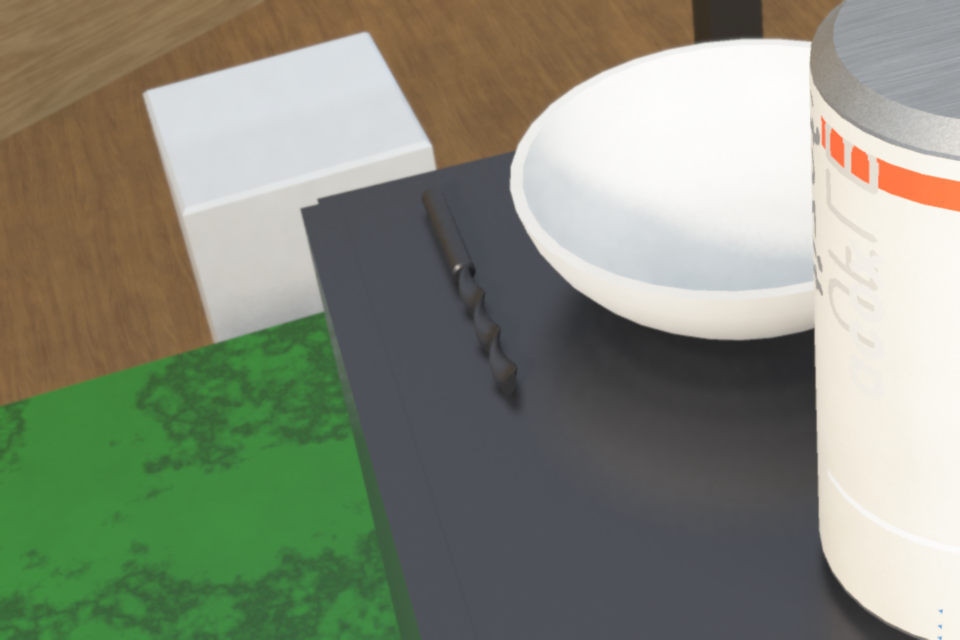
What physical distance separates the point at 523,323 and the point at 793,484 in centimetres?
8.8

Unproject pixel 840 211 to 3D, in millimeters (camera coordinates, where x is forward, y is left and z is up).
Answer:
(311, -61, 18)

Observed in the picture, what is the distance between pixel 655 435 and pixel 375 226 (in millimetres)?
117

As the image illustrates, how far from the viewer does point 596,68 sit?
9.173 ft

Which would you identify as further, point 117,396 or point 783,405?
point 117,396

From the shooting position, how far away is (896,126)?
29.0 cm

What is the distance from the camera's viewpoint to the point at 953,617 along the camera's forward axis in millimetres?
348

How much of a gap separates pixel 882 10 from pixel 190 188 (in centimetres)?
115.7

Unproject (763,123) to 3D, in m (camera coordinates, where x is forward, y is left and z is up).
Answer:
(0.486, -0.075, 0.052)

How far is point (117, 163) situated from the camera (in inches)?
108.77

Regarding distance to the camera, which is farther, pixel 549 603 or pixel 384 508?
pixel 384 508

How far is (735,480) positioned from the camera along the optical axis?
1.322 feet

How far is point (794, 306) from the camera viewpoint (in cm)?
40.3

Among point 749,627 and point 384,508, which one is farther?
point 384,508

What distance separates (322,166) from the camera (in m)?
1.431

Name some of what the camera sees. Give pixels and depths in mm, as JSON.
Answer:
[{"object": "bowl", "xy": [681, 189], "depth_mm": 483}]

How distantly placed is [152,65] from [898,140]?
9.154ft

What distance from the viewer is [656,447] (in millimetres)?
415
